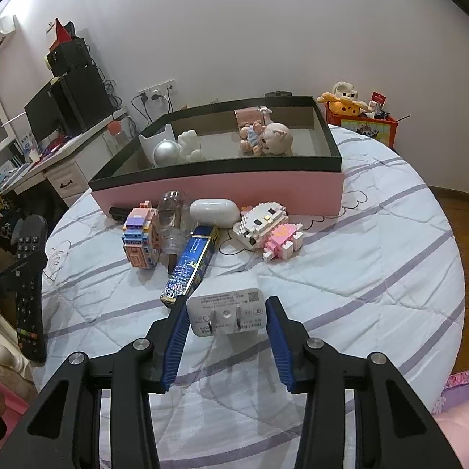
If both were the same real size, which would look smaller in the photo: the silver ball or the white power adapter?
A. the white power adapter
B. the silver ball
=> B
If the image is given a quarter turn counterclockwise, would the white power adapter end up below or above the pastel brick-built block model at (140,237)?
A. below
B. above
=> B
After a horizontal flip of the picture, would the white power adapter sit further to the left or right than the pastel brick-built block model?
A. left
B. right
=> A
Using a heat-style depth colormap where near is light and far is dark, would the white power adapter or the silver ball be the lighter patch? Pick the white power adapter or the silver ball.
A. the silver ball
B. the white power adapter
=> B
